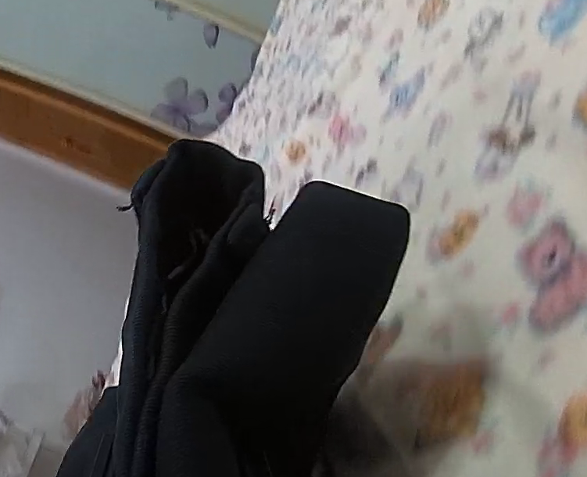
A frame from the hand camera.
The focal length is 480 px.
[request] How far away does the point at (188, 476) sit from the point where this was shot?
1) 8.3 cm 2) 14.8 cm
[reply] 1)
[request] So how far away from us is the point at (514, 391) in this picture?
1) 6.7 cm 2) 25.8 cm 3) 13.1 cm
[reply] 3)
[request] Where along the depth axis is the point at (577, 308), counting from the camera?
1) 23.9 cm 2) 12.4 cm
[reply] 2)
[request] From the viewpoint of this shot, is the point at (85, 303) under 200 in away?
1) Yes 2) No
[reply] 1)
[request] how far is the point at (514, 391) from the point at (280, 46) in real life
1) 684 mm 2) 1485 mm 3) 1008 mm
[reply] 3)
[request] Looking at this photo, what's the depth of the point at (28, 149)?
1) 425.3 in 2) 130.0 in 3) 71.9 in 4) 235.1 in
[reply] 2)
